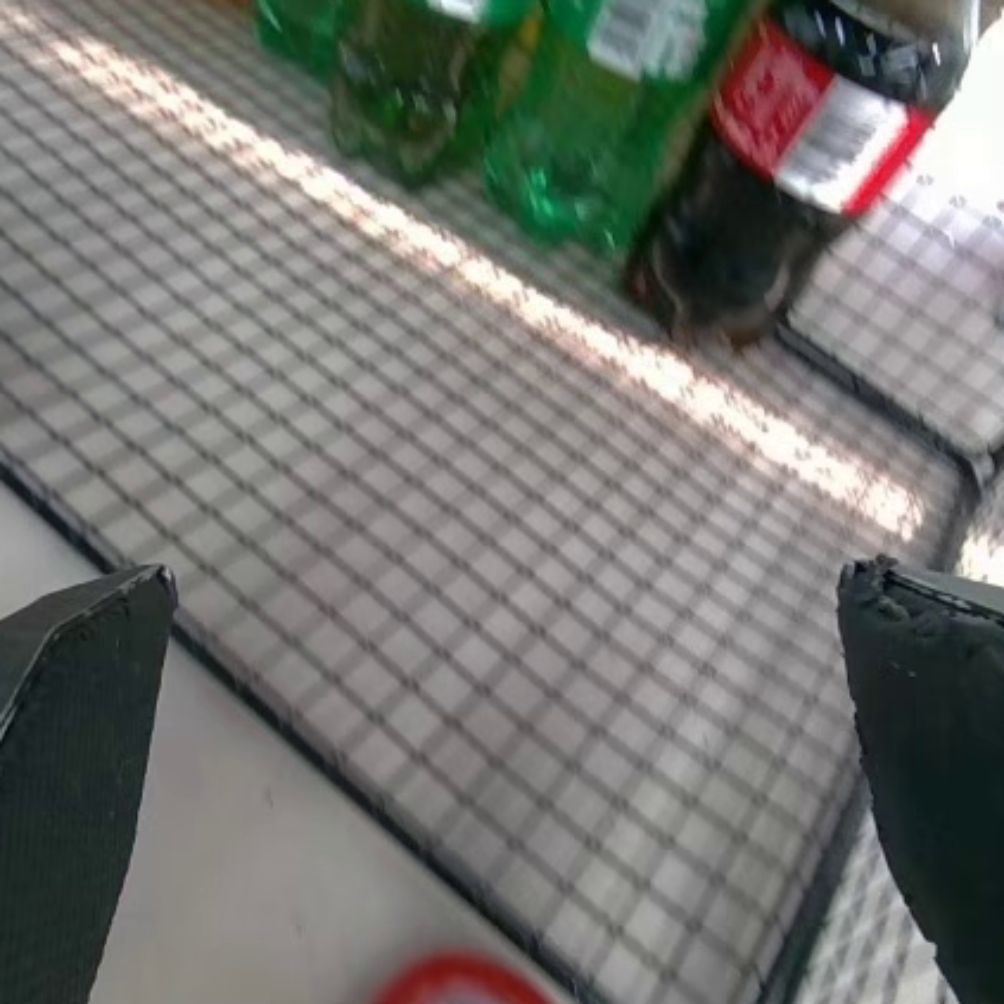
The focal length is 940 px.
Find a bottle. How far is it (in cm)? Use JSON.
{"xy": [831, 98], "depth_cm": 26.9}
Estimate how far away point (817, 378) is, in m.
0.366
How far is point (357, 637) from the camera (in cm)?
21.9
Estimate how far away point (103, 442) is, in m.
0.233
